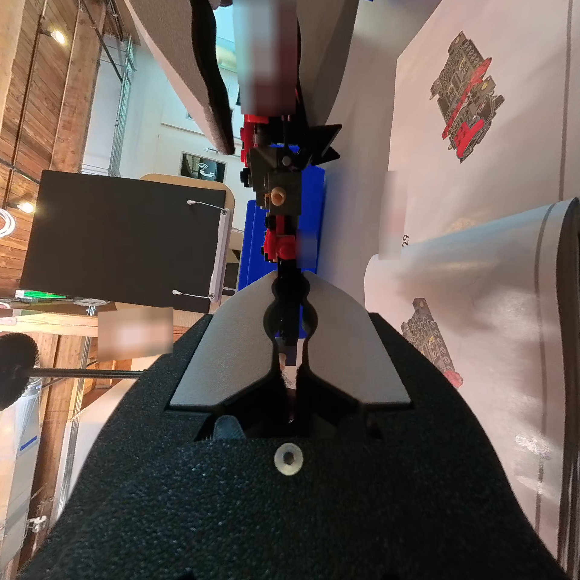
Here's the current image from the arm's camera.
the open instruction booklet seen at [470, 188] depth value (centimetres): 13.7
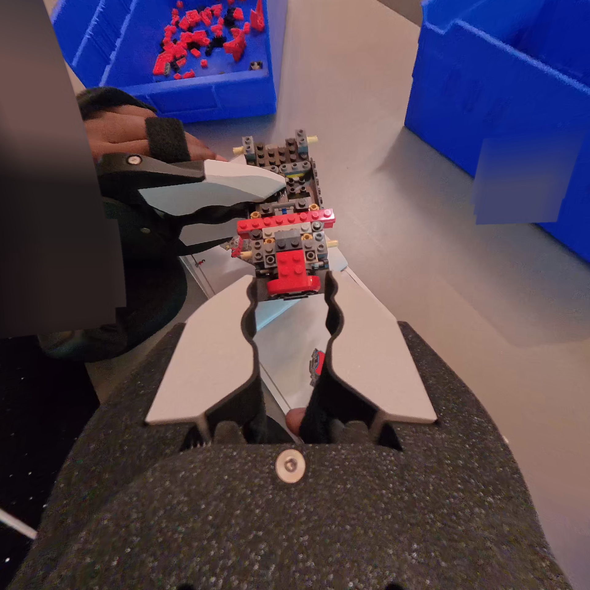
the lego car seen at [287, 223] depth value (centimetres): 16.3
